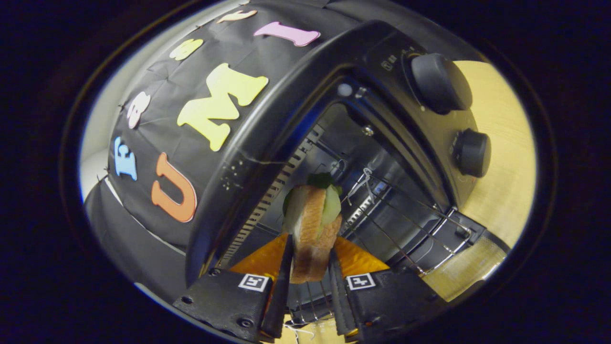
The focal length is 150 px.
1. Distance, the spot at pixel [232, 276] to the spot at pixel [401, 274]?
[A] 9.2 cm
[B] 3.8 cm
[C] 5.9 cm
A
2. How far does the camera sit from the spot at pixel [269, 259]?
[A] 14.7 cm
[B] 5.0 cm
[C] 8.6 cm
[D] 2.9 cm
C
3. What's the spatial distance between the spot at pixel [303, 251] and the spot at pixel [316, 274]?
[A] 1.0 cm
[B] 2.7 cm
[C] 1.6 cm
B
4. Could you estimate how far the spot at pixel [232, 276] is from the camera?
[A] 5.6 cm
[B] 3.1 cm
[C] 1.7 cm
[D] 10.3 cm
A
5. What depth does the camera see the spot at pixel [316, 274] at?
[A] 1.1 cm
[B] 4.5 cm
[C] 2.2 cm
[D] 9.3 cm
D
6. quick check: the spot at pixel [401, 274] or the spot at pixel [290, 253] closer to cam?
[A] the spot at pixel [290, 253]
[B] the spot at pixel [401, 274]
B
